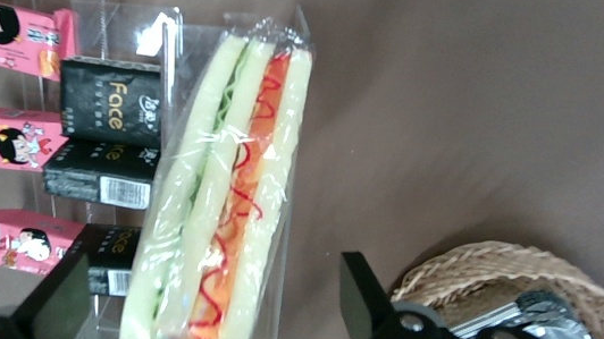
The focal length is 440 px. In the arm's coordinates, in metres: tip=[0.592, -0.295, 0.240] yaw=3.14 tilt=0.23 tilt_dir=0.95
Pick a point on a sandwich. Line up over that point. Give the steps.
Sandwich: pixel (228, 209)
Where the gripper would land: (234, 206)
Gap right in the image ≈ -0.002 m
Gap up in the image ≈ -0.001 m
Image right, in the arm's axes = (cos(yaw), sin(yaw)) = (cos(3.14), sin(3.14)) = (-1.000, 0.002)
Image up, in the arm's axes = (-sin(yaw), cos(yaw)) = (-0.002, -1.000)
Move = gap right * image right + gap up * image up = -0.002 * (-1.000, 0.002) + (-0.001) * (-0.002, -1.000) = (0.002, 0.001) m
Target = tip + move = (0.592, -0.295) + (0.002, 0.001) = (0.594, -0.294) m
Length of the move = sqrt(0.002^2 + 0.001^2) = 0.002 m
Lined up already (within 0.02 m)? 0.002 < 0.02, so yes
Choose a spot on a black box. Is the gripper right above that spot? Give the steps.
Black box: pixel (111, 100)
Where the gripper would land: (234, 206)
Gap right in the image ≈ -0.094 m
Gap up in the image ≈ 0.018 m
Image right, in the arm's axes = (cos(yaw), sin(yaw)) = (cos(3.14), sin(3.14)) = (-1.000, 0.002)
Image up, in the arm's axes = (-sin(yaw), cos(yaw)) = (-0.002, -1.000)
Move = gap right * image right + gap up * image up = -0.094 * (-1.000, 0.002) + 0.018 * (-0.002, -1.000) = (0.094, -0.018) m
Target = tip + move = (0.592, -0.295) + (0.094, -0.018) = (0.686, -0.313) m
Length of the move = sqrt(0.094^2 + (-0.018)^2) = 0.096 m
Lined up (within 0.02 m)? 0.096 >= 0.02, so no
